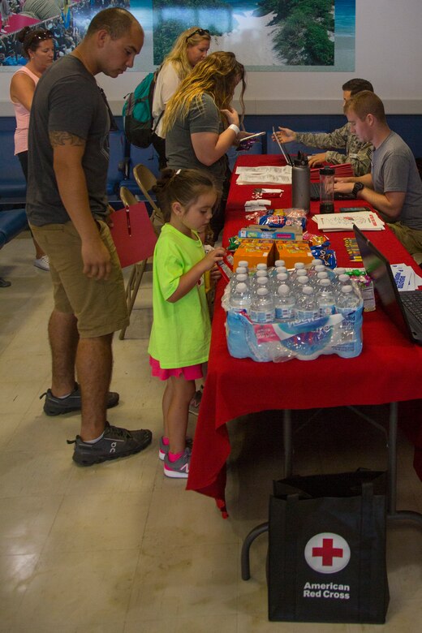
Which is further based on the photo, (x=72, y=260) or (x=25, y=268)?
(x=25, y=268)

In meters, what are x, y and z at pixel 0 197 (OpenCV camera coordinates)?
(-1.81, -1.02, 5.90)

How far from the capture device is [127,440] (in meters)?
2.72

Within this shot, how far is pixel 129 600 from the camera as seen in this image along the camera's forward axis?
1995 millimetres

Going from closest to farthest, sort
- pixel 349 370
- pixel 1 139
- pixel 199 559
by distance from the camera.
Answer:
pixel 349 370, pixel 199 559, pixel 1 139

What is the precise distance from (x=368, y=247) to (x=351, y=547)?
85cm

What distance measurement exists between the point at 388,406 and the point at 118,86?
479 cm

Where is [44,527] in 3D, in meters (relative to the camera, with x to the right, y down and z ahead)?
(-0.57, 0.72, 2.33)

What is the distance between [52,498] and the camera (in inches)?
97.5

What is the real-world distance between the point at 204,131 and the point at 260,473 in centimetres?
151

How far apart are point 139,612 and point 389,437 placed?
88 centimetres

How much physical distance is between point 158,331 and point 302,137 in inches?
115

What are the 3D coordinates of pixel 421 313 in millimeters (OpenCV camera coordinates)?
(636, -9, 2068)

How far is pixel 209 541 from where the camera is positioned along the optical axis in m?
2.21

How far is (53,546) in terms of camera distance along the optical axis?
224 cm

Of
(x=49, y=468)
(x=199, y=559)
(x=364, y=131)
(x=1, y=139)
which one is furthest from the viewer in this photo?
(x=1, y=139)

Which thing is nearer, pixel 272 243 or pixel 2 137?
pixel 272 243

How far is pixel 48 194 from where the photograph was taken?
244 cm

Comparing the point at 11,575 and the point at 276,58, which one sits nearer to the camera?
the point at 11,575

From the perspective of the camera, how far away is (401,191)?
10.7 ft

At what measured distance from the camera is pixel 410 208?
337cm

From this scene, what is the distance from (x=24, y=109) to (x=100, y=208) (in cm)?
223

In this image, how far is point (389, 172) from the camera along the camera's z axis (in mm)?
3246
